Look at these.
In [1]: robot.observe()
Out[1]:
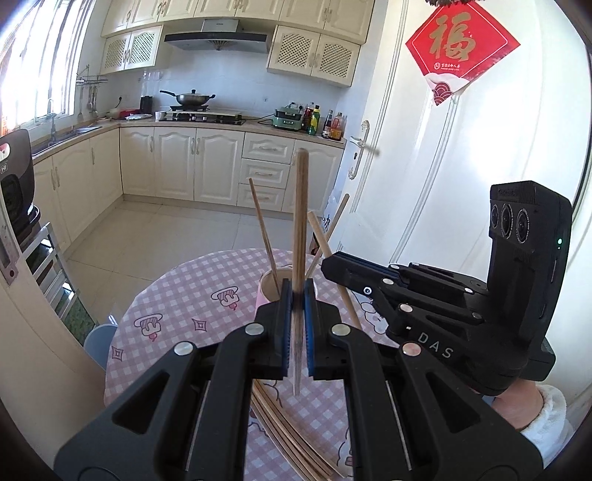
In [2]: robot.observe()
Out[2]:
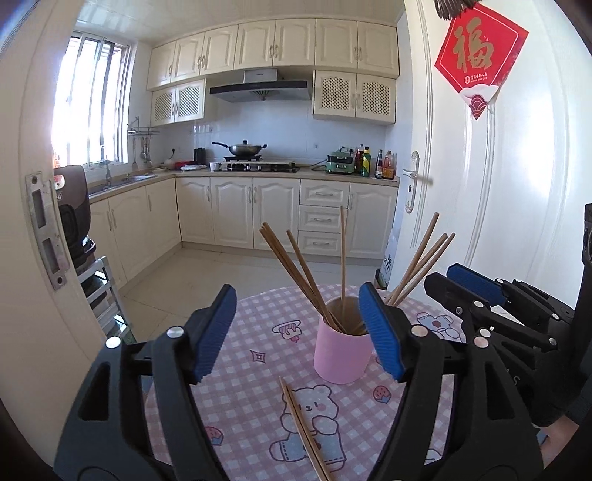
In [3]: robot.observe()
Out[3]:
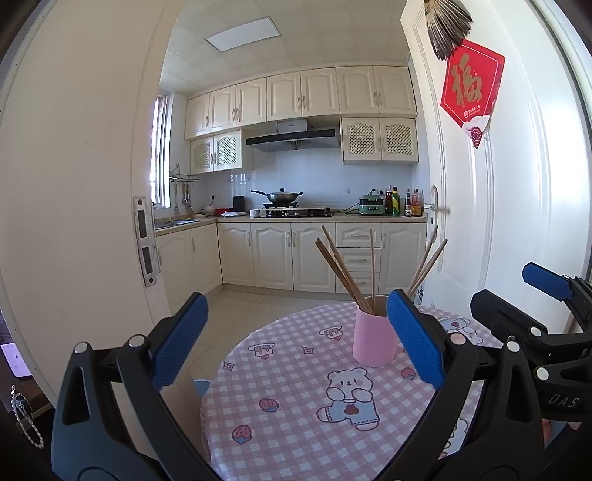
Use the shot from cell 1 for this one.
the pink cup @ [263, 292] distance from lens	28 centimeters
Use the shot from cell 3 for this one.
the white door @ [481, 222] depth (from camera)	54 centimeters
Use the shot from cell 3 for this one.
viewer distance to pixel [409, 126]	188 centimeters
